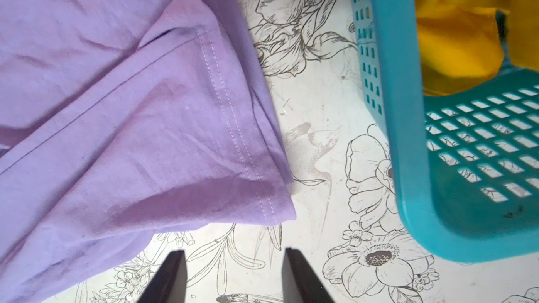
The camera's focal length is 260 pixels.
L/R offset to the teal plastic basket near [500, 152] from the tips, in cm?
14.7 cm right, more or less.

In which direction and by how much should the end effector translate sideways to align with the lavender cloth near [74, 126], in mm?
Something like 127 mm left.

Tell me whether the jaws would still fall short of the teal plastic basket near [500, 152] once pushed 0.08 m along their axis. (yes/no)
No.

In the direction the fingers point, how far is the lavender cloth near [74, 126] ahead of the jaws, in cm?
Approximately 11.6 cm.

